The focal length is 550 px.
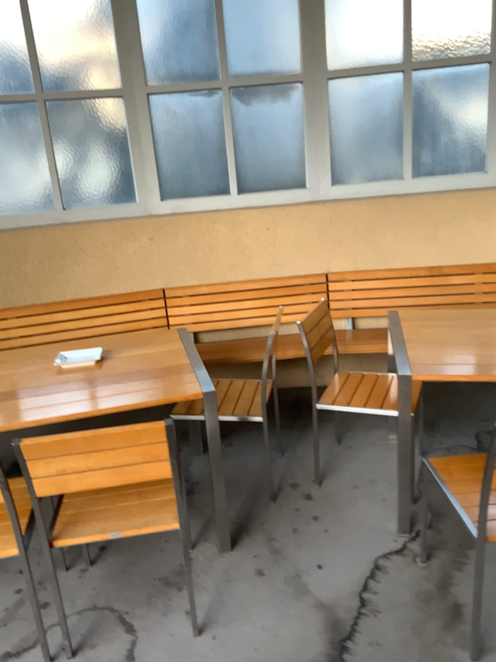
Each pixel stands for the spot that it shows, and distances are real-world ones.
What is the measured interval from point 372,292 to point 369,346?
39 centimetres

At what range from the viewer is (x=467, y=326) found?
262 centimetres

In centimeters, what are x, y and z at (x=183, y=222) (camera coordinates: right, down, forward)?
(-41, -65, 354)

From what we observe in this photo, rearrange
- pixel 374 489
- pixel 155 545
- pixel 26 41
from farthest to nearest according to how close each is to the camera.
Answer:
pixel 26 41, pixel 374 489, pixel 155 545

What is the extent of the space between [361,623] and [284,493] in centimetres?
80

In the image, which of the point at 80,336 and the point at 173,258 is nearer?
the point at 80,336

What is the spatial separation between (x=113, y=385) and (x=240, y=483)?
0.94m

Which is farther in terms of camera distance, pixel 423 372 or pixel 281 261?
pixel 281 261

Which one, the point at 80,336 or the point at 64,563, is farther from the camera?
the point at 80,336

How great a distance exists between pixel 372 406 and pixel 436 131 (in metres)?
1.98

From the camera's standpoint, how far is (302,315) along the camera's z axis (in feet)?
11.9

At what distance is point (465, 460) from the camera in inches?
82.1

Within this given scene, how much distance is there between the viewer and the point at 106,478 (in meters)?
1.71

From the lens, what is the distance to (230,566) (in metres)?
2.19

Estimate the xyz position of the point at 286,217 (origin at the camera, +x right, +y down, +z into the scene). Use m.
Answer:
(0.26, -0.69, 3.58)

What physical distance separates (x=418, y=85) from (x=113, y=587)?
3.25 m

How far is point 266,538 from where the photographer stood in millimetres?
2346

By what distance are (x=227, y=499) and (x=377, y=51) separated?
9.17ft

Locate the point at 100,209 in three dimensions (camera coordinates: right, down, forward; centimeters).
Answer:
(-95, -74, 356)

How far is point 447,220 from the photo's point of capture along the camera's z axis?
3.50 metres

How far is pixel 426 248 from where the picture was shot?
355cm

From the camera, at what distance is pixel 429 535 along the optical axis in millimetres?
2275

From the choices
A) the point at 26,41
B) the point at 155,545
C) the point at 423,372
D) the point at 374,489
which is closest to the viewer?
the point at 423,372
